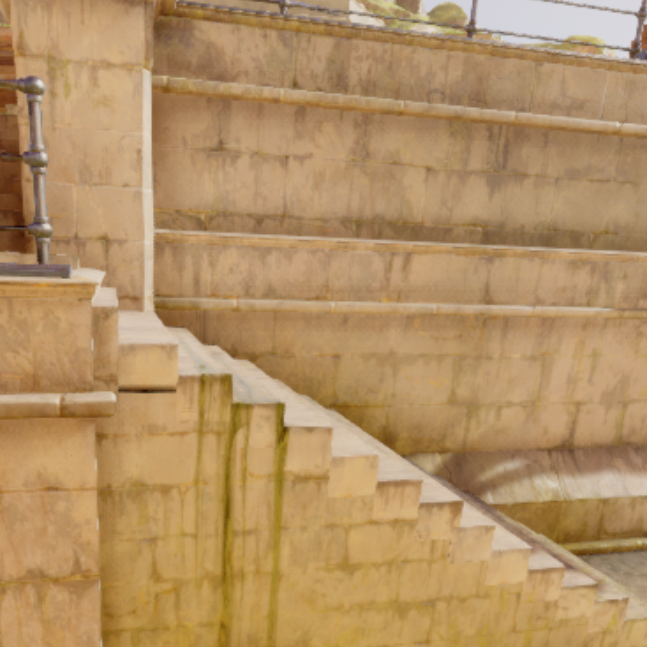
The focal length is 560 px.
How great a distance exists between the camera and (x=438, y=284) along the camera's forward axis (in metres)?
6.98

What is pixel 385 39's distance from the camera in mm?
6621

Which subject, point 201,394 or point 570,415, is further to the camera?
point 570,415

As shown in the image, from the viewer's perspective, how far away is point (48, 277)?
3035 millimetres

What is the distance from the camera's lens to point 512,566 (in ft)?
14.7

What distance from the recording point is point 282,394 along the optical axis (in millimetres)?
4656

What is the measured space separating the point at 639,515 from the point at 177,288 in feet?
22.2

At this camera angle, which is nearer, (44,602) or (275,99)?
(44,602)

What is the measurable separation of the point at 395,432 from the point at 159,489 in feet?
13.4

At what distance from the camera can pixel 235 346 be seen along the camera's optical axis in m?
6.20

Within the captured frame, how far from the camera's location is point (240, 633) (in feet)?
12.3

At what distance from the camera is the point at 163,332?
387 centimetres

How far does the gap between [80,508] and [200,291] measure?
3168 millimetres

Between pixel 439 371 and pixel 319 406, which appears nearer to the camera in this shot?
pixel 319 406

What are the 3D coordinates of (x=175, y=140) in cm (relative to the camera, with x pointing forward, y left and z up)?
(596, 155, 184)

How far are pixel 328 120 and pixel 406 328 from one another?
7.97 feet

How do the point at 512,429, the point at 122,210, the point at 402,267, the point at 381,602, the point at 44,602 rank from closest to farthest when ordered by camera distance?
1. the point at 44,602
2. the point at 381,602
3. the point at 122,210
4. the point at 402,267
5. the point at 512,429

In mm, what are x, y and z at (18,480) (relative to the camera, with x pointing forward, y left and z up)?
(3060, 1833, -932)

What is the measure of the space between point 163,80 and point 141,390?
3.69m

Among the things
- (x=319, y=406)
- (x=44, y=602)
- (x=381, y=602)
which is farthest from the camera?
(x=319, y=406)

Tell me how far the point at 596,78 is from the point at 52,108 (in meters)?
6.08

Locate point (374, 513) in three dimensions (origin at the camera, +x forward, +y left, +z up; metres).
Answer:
(4.00, -0.36, -1.38)

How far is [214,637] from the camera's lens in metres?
3.68
